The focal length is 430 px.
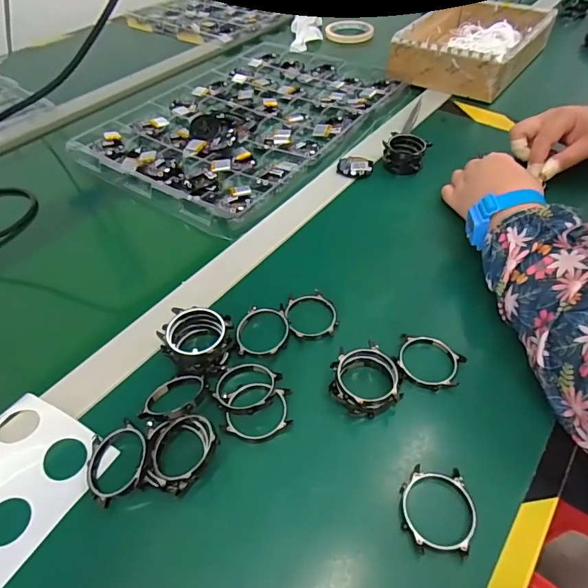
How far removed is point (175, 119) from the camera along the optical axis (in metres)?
0.633

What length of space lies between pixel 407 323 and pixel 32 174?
24.19 inches

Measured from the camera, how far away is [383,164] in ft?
1.771

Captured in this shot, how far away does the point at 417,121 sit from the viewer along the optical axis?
1.997 feet

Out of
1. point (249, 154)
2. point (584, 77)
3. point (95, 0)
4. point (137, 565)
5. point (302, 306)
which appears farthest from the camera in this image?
point (95, 0)

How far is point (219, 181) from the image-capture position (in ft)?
1.731

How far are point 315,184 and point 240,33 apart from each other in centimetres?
53.1

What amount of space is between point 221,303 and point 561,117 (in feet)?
1.387

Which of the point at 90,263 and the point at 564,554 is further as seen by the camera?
the point at 564,554

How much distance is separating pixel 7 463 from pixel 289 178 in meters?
0.385

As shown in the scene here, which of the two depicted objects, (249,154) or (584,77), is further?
(584,77)

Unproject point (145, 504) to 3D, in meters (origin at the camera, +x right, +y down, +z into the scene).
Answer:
(-0.096, 0.137, 0.283)

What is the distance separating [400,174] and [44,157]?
56.0 centimetres

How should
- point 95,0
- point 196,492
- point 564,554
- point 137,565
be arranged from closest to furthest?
point 137,565 < point 196,492 < point 564,554 < point 95,0

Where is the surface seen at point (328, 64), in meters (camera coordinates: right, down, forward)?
(0.059, -0.389, 0.735)

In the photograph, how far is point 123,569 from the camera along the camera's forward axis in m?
0.262

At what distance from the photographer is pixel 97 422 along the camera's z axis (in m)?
0.320

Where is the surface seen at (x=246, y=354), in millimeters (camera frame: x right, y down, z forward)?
(-39, 50, 360)

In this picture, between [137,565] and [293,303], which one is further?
[293,303]

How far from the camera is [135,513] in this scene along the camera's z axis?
0.278m

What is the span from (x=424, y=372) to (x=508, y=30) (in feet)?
2.204

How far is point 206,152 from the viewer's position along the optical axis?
0.562m

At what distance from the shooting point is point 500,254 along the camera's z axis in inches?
14.58
